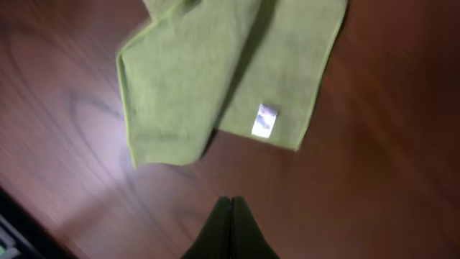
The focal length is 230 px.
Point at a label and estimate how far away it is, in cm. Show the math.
Pixel: (265, 119)
Opposite edges: (260, 136), (270, 105)
Size in the image = √((270 - 260)² + (136 - 105)²) = 33 px
Actual size ≈ 3.7 cm
Depth = focal length × actual size / size in the image = 230 × 3.7 / 33 = 25.8 cm
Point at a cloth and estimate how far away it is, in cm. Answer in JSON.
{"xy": [216, 72], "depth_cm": 26.1}
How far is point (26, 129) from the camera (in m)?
0.293
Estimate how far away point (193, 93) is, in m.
0.267
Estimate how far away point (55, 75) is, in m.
0.280
